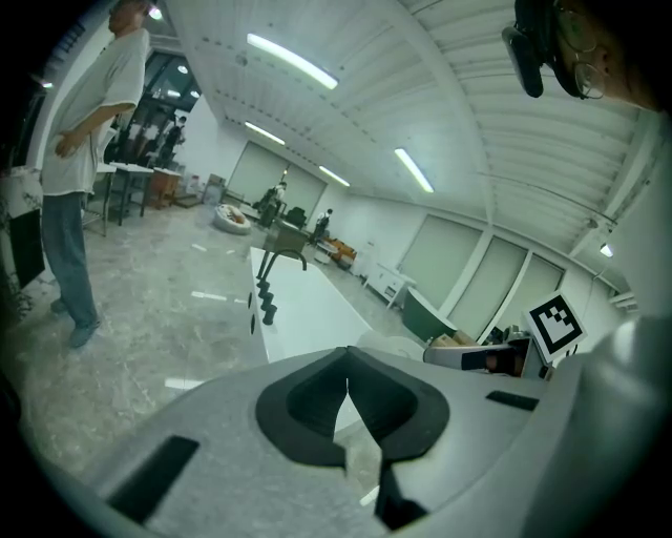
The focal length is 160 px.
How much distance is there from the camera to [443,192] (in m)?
2.867

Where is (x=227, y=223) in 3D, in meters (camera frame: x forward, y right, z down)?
(2.807, -2.332, -0.964)

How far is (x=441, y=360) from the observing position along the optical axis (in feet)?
0.552

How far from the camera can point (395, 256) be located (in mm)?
4184

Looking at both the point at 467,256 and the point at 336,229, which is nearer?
the point at 467,256

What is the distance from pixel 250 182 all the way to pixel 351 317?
19.895ft

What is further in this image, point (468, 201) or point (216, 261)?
point (468, 201)

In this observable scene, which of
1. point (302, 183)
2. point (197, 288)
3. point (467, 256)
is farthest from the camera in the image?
point (302, 183)

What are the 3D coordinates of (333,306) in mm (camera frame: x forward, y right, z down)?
(1330, -61, 310)

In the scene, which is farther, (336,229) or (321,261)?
(336,229)

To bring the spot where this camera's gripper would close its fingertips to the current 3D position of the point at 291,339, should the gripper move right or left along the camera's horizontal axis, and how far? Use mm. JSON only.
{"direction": "left", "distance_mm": 401}

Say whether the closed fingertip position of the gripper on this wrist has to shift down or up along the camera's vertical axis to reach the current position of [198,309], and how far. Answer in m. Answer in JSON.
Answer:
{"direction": "down", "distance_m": 0.273}

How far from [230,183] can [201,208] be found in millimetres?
1753

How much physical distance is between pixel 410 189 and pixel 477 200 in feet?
5.534

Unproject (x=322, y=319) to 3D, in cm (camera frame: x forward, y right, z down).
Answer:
(134.5, -15.4, 43.6)

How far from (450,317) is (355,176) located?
4.684 meters

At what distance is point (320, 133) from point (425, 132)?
2.443 m

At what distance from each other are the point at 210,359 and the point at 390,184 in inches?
189.69

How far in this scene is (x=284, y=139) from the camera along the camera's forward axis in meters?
3.993

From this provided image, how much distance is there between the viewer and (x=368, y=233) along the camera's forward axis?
16.540 ft

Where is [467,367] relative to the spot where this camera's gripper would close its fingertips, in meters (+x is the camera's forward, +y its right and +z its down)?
(0.026, 0.137, 0.058)

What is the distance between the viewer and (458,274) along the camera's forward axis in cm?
295.5

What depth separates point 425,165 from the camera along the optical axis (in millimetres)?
2394

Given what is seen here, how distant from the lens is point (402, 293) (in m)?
3.436

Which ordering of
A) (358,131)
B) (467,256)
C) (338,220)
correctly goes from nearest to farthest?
(358,131) → (467,256) → (338,220)

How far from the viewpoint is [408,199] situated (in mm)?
4004

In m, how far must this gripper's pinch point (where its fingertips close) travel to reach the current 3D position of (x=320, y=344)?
1.284
